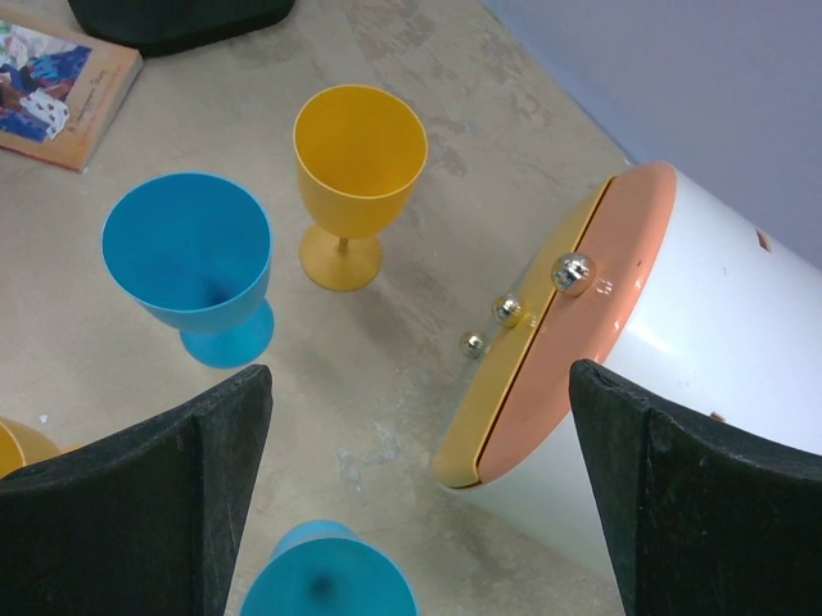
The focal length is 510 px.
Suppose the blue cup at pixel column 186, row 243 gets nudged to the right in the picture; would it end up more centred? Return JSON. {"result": "yes"}
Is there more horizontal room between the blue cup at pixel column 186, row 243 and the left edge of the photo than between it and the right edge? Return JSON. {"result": "no"}
